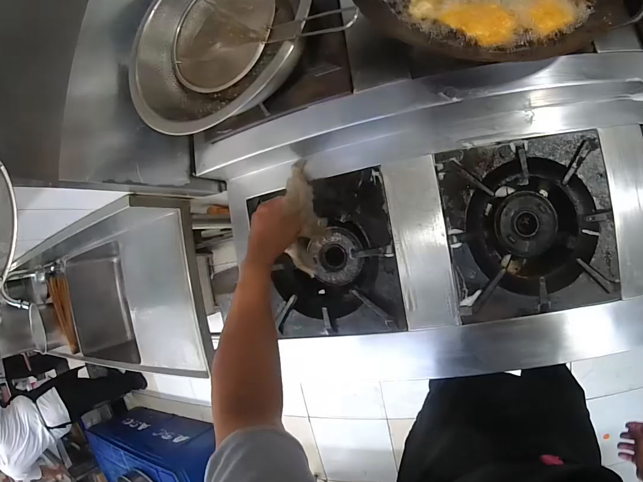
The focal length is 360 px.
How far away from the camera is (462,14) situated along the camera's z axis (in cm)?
39.0

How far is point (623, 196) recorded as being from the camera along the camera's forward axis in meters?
0.45

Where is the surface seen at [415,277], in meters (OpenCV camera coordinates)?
(0.165, 0.064, 0.622)

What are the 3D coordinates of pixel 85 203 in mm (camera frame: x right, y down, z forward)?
(-539, -84, 691)

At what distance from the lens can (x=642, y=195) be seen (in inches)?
17.07

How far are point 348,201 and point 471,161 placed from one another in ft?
0.76

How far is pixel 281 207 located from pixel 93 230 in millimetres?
710

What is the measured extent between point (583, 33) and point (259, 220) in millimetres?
557

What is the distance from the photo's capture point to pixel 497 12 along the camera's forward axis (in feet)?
1.21

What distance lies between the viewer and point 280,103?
1.942ft

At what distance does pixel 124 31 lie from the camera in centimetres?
54.4

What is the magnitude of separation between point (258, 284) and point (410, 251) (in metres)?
0.27

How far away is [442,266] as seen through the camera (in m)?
0.60

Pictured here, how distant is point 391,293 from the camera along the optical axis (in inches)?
25.14

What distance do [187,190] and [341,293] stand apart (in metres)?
0.40

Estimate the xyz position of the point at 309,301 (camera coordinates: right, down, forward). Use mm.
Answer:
(-27, 123, 735)

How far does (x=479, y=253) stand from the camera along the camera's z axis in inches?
22.88

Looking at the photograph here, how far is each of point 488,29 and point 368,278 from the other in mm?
492
